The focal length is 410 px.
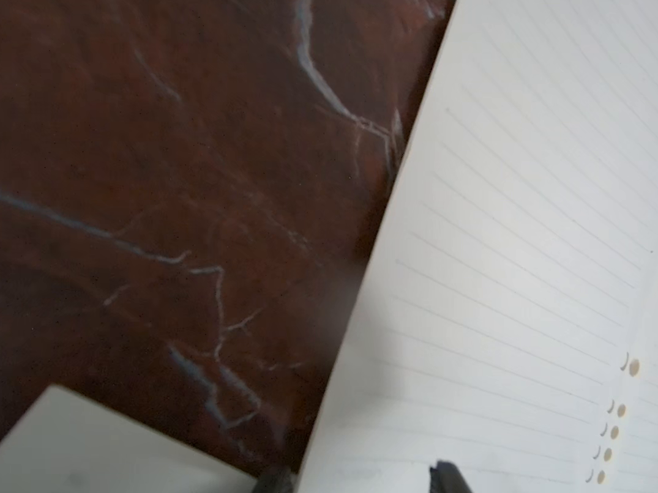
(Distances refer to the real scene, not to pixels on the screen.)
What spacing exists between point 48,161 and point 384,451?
0.321ft

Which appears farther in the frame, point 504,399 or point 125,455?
point 504,399

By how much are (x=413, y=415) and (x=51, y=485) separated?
8.2 cm

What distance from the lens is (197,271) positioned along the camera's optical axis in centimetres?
8.4

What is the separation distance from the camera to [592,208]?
0.146 meters

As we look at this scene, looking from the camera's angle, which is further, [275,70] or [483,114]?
[483,114]

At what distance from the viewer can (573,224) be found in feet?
0.463

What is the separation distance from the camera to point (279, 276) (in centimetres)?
9.3

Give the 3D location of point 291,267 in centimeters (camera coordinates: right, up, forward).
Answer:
(-0.8, -0.4, 9.4)

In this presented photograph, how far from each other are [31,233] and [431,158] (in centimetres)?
8.7

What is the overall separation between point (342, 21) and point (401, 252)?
0.174 ft

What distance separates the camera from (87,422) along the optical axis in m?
0.078

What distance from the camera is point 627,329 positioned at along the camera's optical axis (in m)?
0.167

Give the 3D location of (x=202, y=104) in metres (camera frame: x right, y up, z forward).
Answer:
(-0.024, 0.025, 0.081)

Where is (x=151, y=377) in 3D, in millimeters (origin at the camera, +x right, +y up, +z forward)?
(-34, -24, 83)

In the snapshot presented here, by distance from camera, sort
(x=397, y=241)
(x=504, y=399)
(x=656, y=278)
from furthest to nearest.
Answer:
1. (x=656, y=278)
2. (x=504, y=399)
3. (x=397, y=241)

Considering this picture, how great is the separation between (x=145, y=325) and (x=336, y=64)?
0.214ft

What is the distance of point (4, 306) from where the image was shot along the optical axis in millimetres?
71

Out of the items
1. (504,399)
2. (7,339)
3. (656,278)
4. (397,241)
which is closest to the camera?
(7,339)

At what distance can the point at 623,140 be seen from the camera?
151 mm

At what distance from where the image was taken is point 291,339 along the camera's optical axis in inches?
3.77

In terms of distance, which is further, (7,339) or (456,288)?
(456,288)

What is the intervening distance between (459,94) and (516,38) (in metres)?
0.029
